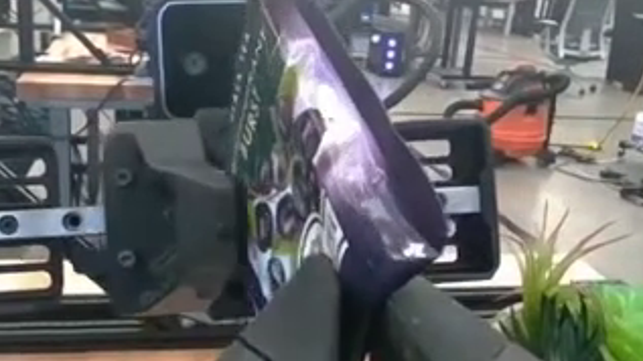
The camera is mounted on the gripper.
How far away from the viewer does the spot at pixel x=601, y=5 sit?

4.2 meters.

How far away from the viewer does the spot at pixel x=603, y=153 sit?

3.9 meters.

How far away from the viewer does the spot at pixel x=635, y=163 sit?

3.8 meters.

How far away from the viewer does the spot at pixel x=627, y=136 sit?

4.0 meters.

How far away from the viewer does the spot at pixel x=609, y=7 sit?

4.2 meters.

How far away from the viewer does the spot at pixel x=570, y=9 sit?

4.2 meters.

